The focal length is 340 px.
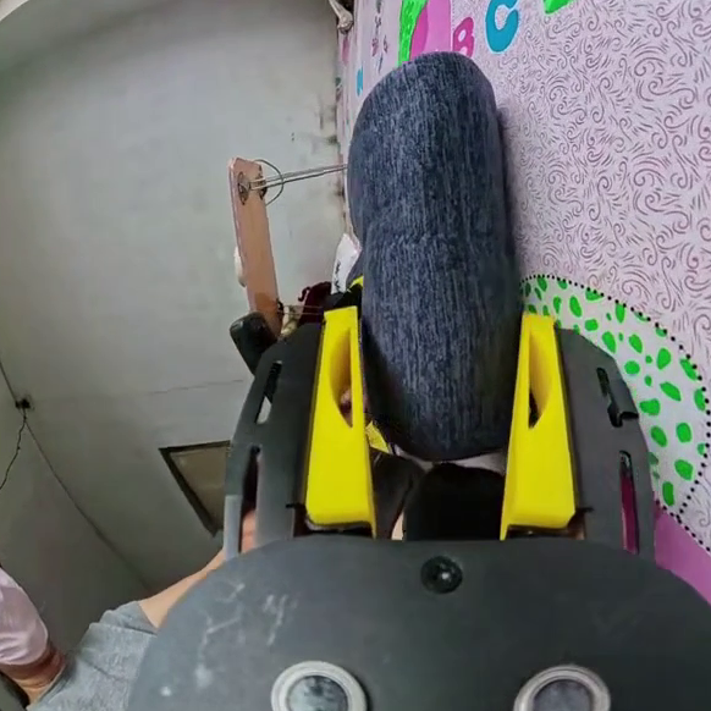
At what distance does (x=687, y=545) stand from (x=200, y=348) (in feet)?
8.948

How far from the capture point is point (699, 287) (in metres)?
0.083

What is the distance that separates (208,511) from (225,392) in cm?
146.4

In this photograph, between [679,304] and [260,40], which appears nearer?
[679,304]

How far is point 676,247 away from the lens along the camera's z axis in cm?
9.0

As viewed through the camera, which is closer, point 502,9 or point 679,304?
point 679,304

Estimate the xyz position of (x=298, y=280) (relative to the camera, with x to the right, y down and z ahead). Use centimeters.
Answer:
(-40.4, -50.5, 234.3)

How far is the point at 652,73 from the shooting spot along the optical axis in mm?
70

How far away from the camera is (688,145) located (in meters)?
0.069

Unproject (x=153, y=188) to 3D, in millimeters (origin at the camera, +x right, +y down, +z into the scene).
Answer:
(-1412, -1018, 1955)

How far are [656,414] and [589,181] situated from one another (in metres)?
0.124

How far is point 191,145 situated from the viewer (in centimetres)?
186.8

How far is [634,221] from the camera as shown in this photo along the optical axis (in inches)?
4.28

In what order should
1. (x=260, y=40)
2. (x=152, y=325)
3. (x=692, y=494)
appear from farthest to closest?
(x=152, y=325) → (x=260, y=40) → (x=692, y=494)

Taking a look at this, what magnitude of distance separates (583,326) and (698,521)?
12.1cm

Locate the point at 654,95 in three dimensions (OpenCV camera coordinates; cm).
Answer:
(11.7, -10.6, 7.5)

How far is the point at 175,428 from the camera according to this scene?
109.51 inches

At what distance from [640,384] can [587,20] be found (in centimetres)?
19.4

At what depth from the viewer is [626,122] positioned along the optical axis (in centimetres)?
9.5

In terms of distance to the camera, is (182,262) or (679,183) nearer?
(679,183)

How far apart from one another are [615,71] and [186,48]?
2.662 m

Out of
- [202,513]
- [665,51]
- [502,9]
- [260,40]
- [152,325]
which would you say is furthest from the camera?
[202,513]

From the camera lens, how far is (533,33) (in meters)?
0.131
